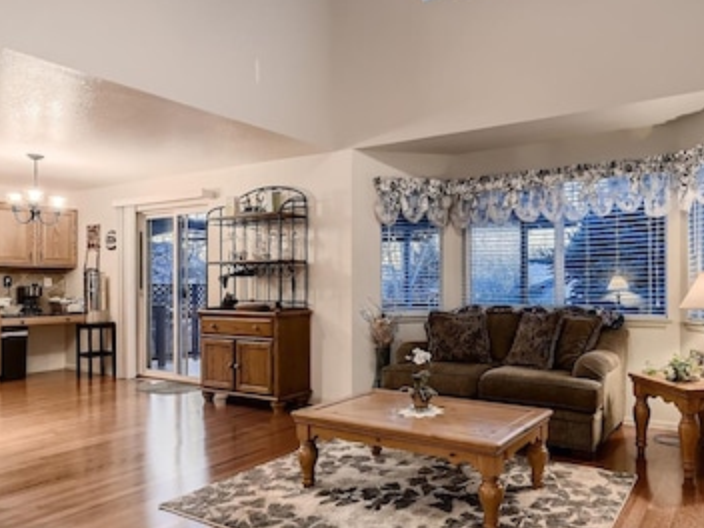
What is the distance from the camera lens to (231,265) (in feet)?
19.0

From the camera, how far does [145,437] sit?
435 centimetres

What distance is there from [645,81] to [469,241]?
221 centimetres

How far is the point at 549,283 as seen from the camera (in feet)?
15.0

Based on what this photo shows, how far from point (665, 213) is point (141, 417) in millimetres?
4625

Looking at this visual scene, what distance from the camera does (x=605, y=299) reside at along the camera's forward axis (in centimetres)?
422

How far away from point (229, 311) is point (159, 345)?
2061mm

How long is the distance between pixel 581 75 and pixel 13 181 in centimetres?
663

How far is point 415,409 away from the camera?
9.84ft

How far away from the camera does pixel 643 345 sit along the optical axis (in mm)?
3974

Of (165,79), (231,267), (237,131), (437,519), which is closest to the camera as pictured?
(437,519)

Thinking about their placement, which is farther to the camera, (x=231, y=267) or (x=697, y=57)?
(x=231, y=267)

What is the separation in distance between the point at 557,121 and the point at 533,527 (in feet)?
9.13

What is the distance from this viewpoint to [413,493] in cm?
288

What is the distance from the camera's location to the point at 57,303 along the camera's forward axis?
25.3 feet

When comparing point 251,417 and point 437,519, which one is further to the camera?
point 251,417

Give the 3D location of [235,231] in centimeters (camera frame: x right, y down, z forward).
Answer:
(-115, -34, 602)

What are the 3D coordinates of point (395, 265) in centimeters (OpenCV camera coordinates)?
(46, 1, 518)

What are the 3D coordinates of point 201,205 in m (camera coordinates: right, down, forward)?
(-1.59, -0.65, 6.45)

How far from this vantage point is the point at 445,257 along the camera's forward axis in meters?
5.11

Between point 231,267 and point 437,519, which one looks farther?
point 231,267

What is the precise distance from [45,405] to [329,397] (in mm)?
2628

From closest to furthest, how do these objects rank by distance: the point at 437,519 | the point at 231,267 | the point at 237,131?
the point at 437,519
the point at 237,131
the point at 231,267
